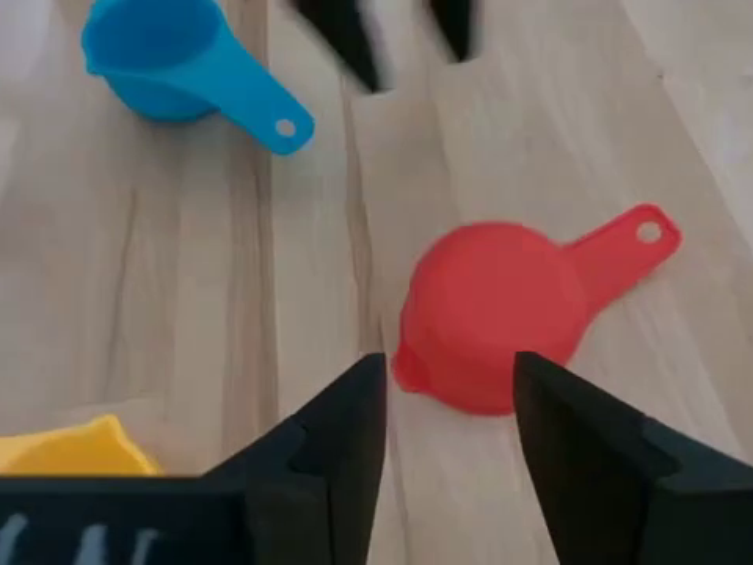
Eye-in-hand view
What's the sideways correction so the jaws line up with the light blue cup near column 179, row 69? 11.6 cm left, more or less.
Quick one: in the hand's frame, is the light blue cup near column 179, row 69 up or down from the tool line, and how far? Move the gripper 6.8 cm up.
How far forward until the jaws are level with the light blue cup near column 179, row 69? 16.5 cm more.
